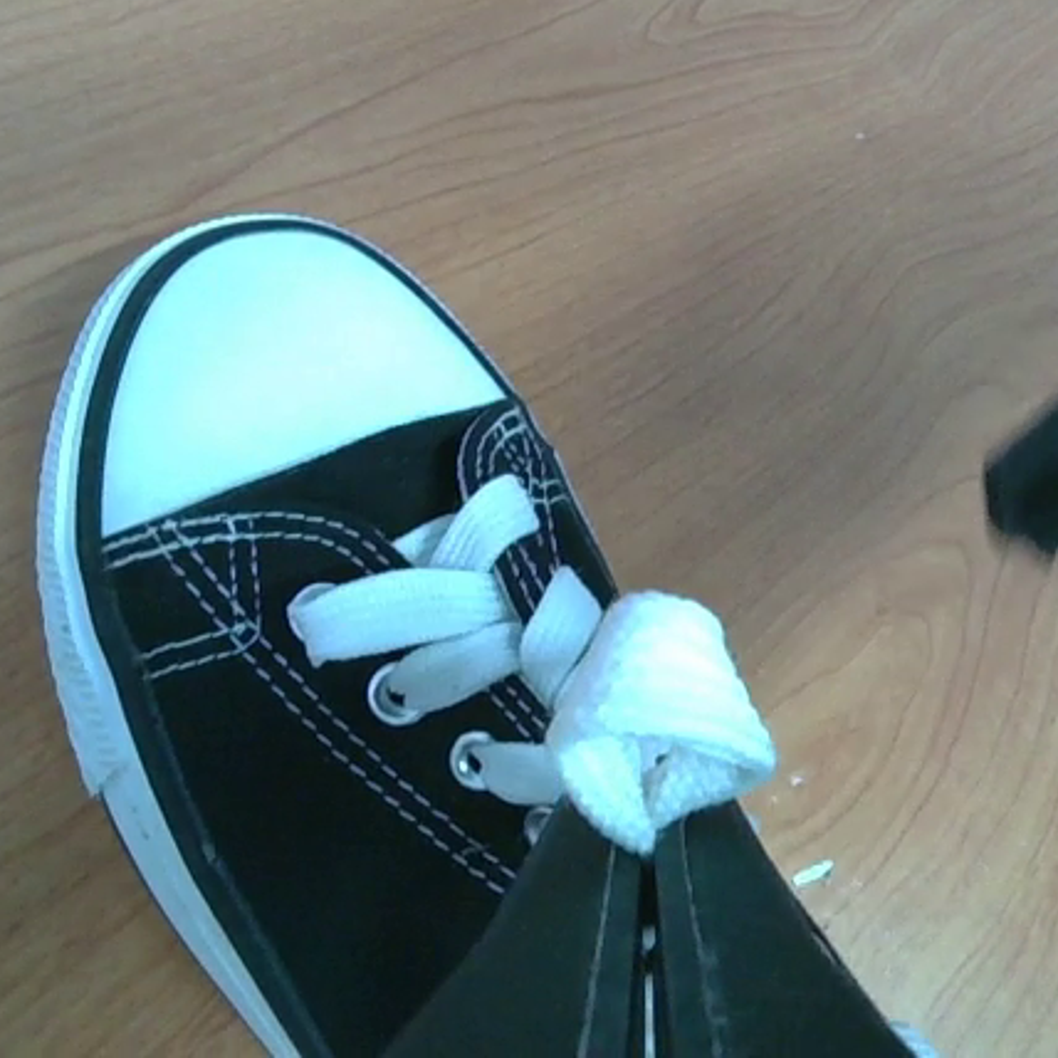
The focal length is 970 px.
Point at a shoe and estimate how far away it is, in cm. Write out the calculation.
Location: (342, 663)
Edges: (116, 825), (550, 450)
Apparent span = sqrt((550 - 116)**2 + (825 - 450)**2) = 574 px
True span ~ 9.2 cm
Distance = focal length * true span / apparent span = 970 * 9.2 / 574 = 15.5 cm
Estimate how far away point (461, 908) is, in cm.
14.6
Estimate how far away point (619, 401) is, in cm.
24.0
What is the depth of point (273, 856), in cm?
13.9
